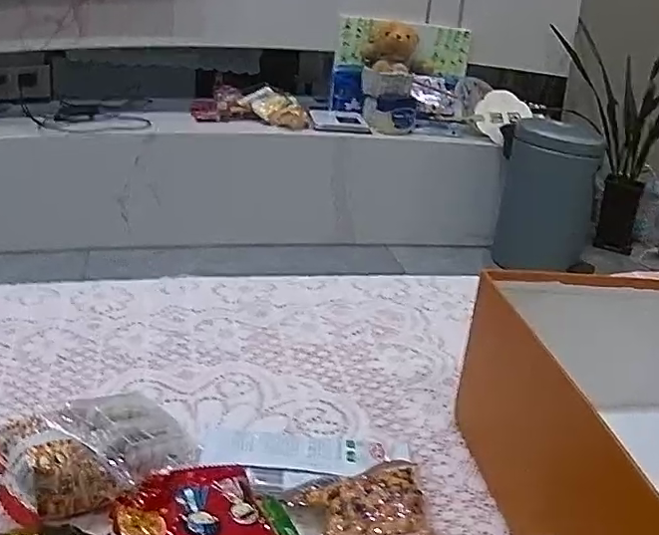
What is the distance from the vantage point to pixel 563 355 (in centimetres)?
53.1

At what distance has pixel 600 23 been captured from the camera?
2116mm

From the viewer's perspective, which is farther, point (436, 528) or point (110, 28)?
point (110, 28)

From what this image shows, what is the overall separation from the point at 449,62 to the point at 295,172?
0.59m

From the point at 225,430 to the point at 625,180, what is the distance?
6.392 feet

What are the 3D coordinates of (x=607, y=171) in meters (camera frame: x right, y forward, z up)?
(0.850, 2.181, 0.314)

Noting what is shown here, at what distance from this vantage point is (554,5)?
2.08 m

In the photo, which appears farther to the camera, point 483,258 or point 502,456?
point 483,258

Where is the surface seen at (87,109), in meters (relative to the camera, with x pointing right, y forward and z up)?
(-0.656, 1.926, 0.444)

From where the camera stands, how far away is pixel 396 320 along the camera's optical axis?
676mm

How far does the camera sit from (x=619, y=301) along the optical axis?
51.7 centimetres

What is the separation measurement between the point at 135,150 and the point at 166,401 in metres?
1.35

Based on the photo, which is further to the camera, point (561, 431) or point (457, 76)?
point (457, 76)

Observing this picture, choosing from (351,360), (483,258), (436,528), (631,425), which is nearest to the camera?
(436,528)

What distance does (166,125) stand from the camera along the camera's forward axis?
1.83 m

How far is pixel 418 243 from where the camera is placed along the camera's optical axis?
2017 millimetres

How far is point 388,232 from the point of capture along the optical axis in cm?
199.1

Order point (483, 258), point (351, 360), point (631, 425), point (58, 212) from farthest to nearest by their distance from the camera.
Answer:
point (483, 258)
point (58, 212)
point (351, 360)
point (631, 425)

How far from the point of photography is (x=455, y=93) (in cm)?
204.0

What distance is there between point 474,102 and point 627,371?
1599mm

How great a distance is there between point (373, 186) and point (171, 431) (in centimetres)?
153.9

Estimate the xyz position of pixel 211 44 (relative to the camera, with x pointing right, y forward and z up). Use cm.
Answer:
(-32.1, 195.6, 61.4)

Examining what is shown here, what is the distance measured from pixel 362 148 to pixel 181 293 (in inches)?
49.64
